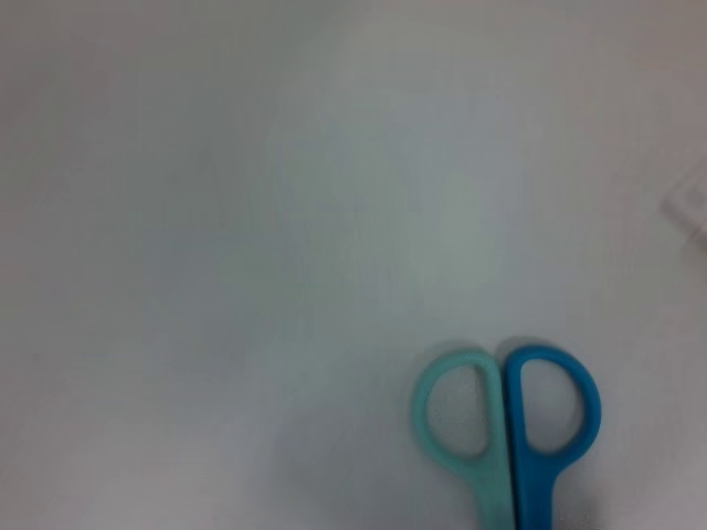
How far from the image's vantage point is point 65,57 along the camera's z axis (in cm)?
21.5

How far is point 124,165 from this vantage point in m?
0.209

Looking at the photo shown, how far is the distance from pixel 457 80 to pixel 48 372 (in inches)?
6.00

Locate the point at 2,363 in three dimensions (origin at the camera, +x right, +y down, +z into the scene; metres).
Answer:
(-0.107, 0.029, 0.202)

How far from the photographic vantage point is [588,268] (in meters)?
0.199

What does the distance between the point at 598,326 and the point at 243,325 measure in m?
0.105

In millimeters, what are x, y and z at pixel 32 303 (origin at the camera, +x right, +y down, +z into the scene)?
(-99, 11, 205)

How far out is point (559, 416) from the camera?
0.195 m

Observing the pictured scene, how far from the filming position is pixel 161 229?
20.6cm

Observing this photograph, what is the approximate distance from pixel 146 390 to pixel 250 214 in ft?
0.199

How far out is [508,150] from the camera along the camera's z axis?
0.204 meters

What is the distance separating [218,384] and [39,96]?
0.108 metres

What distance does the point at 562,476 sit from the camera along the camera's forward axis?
0.192m

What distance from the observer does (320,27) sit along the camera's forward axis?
212 millimetres

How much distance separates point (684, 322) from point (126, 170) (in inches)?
6.81

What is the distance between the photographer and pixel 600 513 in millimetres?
190

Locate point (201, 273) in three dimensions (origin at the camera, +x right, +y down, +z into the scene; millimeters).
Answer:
(-48, 2, 204)

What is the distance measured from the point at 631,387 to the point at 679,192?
0.059m
